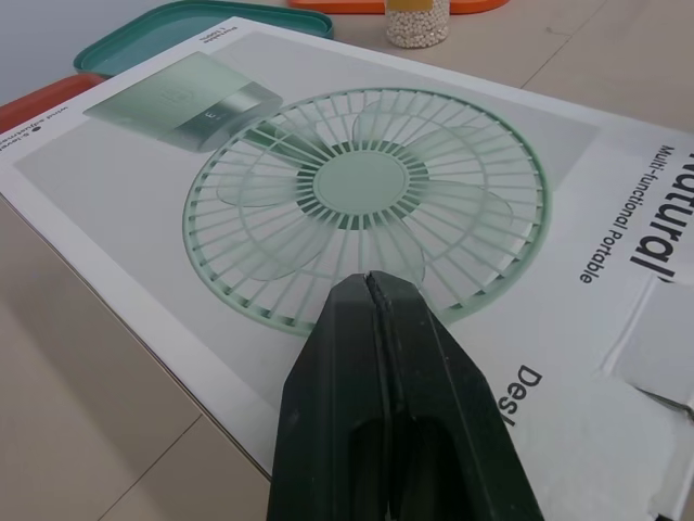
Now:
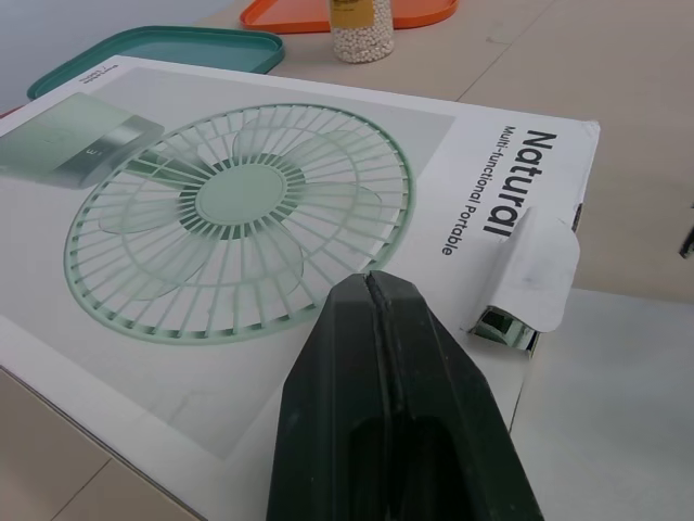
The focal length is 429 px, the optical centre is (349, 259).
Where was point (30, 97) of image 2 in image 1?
[79, 66]
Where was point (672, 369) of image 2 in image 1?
out of view
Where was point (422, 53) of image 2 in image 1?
[478, 40]
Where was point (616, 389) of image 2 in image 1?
out of view
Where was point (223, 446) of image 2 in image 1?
hidden
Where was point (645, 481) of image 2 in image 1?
out of view
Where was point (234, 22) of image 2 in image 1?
out of view
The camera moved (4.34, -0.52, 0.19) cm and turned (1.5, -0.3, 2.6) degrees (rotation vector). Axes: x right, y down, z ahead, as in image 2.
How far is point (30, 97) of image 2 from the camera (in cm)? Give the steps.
In image 1: (79, 66)
Lens distortion: small
Corrected for the turn = (79, 66) rotated by (-1.5, 0.3, -2.6) degrees = (77, 92)
Shift in x = 77 − 30 = 47 px
Pixels from centre = 77 − 349 = -272 px
Depth = (focal length × move right − pixels from centre × move ahead) ÷ shift = (429 × 4.34 − (-272) × 0.19) ÷ 47 = (1861.86 − (-51.68)) ÷ 47 = 1913.54 ÷ 47 = 40.7 cm
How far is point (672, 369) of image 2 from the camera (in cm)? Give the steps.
In image 1: out of view, so can't triangulate
Depth ≈ 16.5 cm
